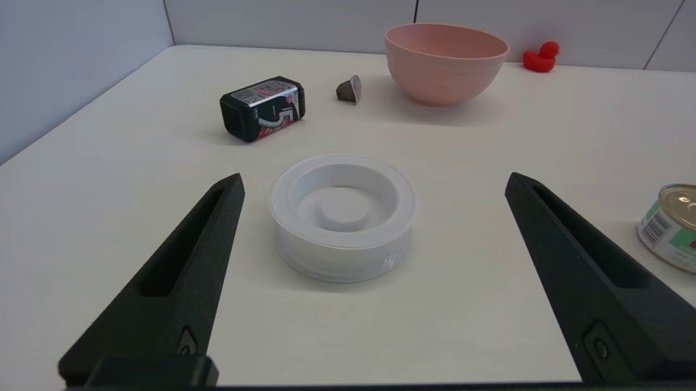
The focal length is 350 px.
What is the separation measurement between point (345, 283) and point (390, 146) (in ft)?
0.592

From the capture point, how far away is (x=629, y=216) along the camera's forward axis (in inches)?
11.50

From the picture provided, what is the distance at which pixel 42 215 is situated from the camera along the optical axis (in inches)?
10.46

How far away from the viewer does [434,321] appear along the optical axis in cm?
21.0

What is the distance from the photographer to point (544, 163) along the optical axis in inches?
13.89

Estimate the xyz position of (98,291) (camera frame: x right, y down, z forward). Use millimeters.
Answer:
(-159, 57, 217)

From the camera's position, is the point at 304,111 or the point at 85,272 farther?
the point at 304,111

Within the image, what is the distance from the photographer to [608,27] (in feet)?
1.817

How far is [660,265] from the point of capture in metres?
0.254

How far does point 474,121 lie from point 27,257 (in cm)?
42.8

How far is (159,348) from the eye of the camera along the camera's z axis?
0.064m

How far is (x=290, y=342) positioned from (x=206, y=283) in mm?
125

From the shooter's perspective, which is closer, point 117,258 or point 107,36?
point 117,258

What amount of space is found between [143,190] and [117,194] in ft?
0.065

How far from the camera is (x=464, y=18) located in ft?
1.824

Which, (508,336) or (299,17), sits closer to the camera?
(508,336)

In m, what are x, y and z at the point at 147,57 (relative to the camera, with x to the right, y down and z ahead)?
(-0.312, -0.215, 0.525)
